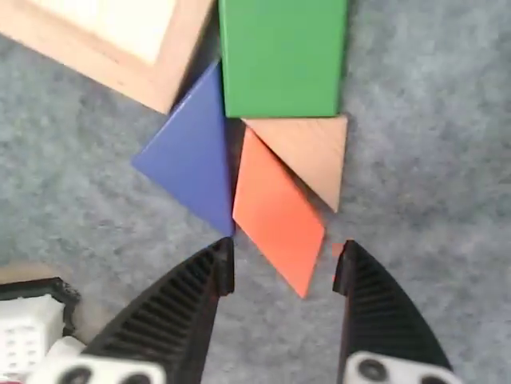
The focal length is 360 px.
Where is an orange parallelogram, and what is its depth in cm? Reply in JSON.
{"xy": [277, 212], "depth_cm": 12.9}
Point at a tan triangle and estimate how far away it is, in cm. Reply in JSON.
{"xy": [306, 157], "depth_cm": 12.0}
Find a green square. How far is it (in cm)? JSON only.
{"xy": [282, 57], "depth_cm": 10.4}
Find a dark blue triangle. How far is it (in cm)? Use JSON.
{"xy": [192, 160], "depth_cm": 12.1}
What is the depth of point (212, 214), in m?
0.131
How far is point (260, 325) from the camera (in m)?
0.167
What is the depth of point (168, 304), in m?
0.093
